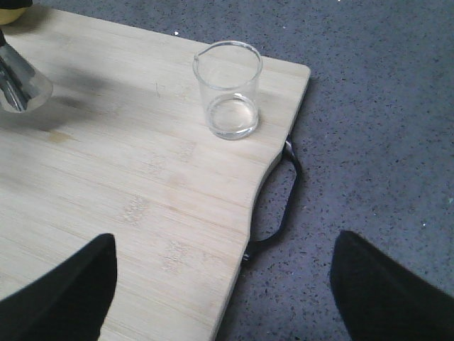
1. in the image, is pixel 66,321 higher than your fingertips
no
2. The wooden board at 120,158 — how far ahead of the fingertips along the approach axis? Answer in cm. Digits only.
16
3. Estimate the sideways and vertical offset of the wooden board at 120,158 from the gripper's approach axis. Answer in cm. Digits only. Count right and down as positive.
-8, 2
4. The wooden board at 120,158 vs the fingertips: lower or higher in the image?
higher
